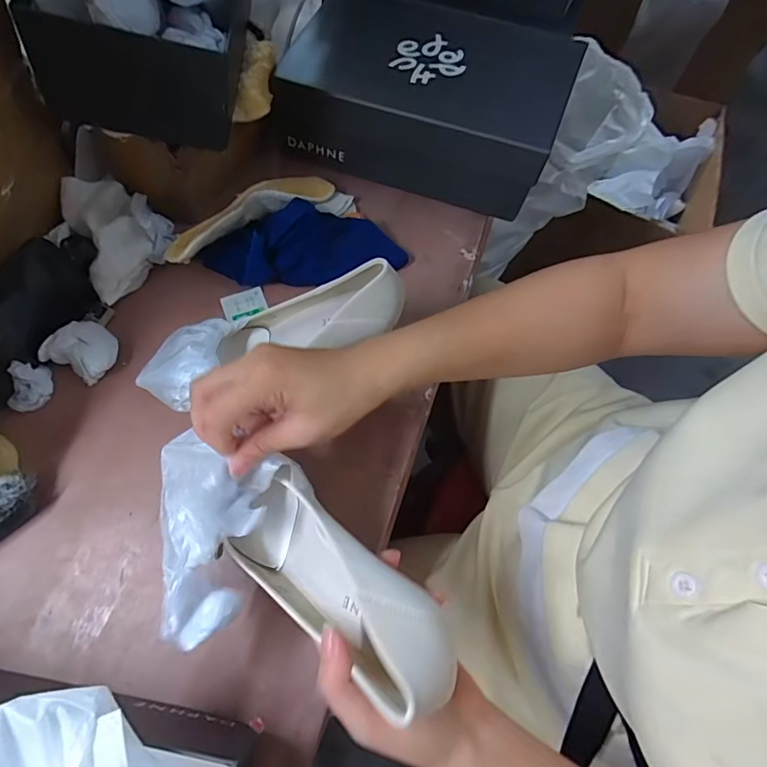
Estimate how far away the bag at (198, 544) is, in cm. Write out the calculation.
Edge pixels: (221, 457), (168, 642)
Physical size: about 12.8 cm
Size in pixels = sqrt((221 - 168)^2 + (642 - 457)^2) = 192 px
Focal length: about 470 px
Depth = focal length * physical size / size in pixels = 470 * 12.8 / 192 = 31.3 cm
